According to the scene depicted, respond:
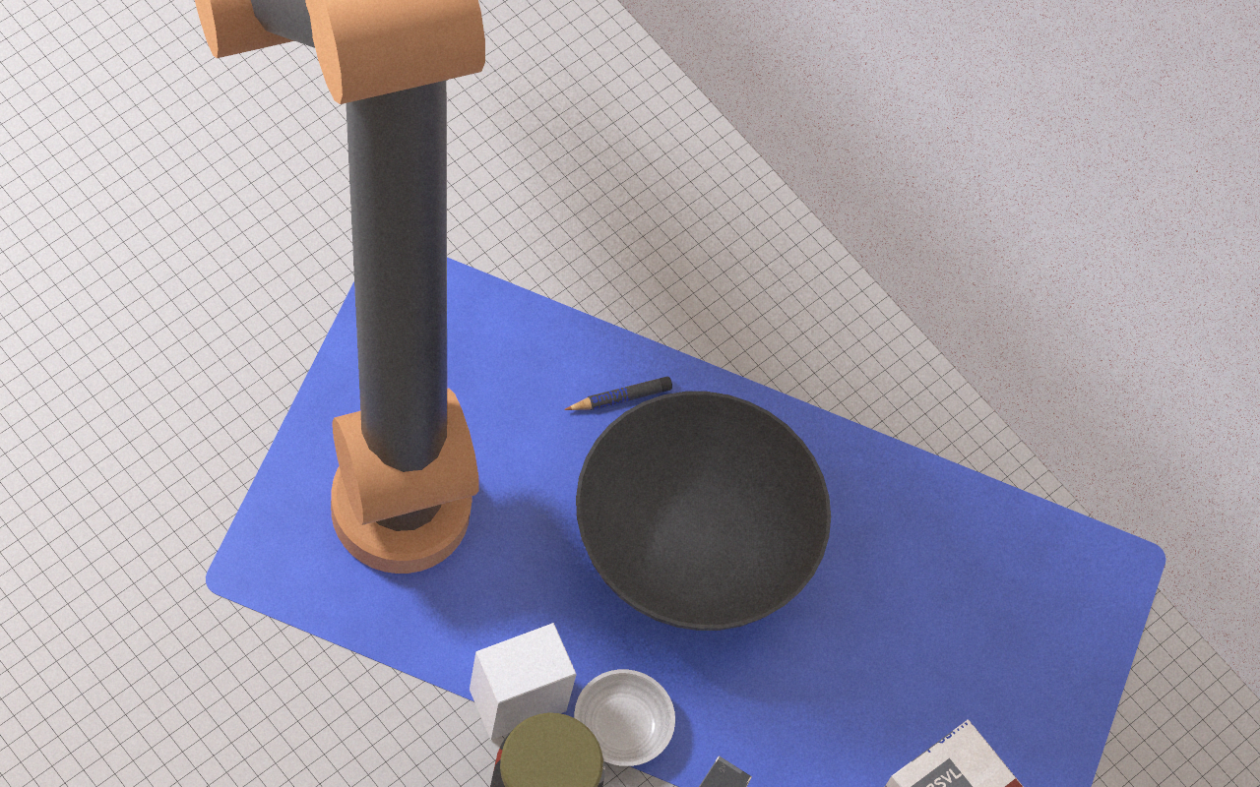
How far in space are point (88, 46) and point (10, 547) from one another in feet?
1.48

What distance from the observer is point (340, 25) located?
164.4cm

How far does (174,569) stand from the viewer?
2.15m

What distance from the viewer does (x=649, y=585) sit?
7.131 ft

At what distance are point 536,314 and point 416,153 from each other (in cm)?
53.1

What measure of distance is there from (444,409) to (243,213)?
0.36 metres

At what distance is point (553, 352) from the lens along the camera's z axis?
7.411 ft

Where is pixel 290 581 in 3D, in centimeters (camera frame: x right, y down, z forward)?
(-26.1, 14.5, 215.1)

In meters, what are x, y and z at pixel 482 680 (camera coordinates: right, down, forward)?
(-0.109, 0.212, 2.064)

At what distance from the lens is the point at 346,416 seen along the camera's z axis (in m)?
2.08

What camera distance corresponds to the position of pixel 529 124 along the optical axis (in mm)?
2348

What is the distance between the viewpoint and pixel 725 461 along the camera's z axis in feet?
7.26

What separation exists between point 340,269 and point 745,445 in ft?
1.19

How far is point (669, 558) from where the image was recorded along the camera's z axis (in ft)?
7.18

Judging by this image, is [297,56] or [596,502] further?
[297,56]

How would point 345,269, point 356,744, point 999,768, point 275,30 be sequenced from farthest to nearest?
point 345,269 → point 356,744 → point 999,768 → point 275,30

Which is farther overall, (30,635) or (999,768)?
(30,635)
